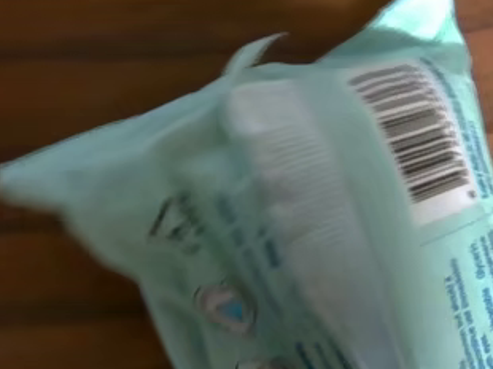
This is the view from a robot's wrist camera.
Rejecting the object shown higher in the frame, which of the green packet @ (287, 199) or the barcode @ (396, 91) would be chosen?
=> the green packet
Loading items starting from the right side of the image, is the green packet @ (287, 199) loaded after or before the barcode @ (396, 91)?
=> after
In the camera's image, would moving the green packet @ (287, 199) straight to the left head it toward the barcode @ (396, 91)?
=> no
